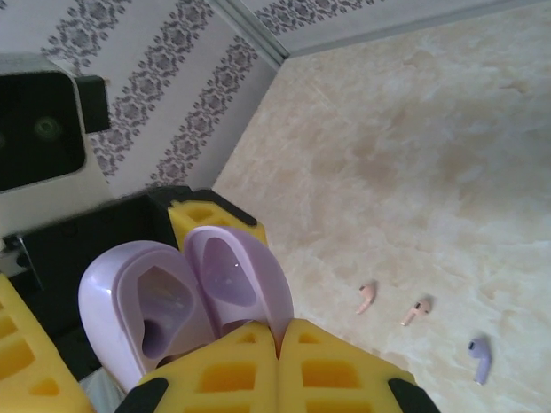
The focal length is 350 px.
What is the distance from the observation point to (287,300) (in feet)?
0.30

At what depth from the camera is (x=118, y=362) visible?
0.302 feet

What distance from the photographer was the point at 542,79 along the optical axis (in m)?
0.34

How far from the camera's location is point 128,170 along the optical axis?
0.71 meters

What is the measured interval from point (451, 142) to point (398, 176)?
0.07m

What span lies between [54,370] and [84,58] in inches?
27.15

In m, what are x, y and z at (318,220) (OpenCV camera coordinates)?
(0.059, 0.019, 0.475)

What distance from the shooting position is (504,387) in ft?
0.84

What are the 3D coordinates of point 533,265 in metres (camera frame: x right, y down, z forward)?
(0.208, 0.048, 0.277)

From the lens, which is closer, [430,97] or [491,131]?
[491,131]

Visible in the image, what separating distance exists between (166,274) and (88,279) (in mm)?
20

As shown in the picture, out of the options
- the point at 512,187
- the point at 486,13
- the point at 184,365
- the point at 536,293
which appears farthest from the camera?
the point at 486,13

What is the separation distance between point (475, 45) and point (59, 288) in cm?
49.1

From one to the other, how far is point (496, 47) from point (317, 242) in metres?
0.31

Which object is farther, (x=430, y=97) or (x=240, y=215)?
(x=430, y=97)

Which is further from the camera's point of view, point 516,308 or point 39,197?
point 516,308

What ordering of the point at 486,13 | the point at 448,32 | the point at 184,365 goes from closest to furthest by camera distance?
the point at 184,365 < the point at 486,13 < the point at 448,32

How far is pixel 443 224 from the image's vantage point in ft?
1.14

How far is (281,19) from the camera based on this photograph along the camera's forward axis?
721 millimetres

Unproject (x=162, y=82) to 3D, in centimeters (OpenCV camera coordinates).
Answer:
(-23.0, -25.3, 71.4)

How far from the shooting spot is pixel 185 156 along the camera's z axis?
77.3 centimetres

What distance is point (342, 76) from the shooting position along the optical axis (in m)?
0.59

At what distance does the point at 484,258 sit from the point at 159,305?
0.985 ft
